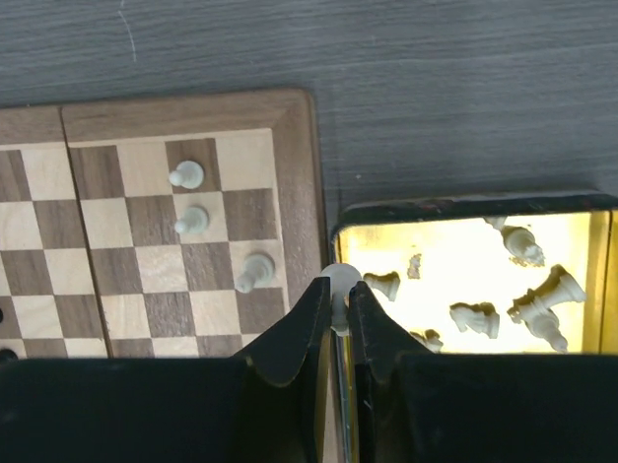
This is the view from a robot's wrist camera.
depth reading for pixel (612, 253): 10 in
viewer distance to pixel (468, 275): 11 in
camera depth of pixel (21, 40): 11 in
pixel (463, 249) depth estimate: 10 in
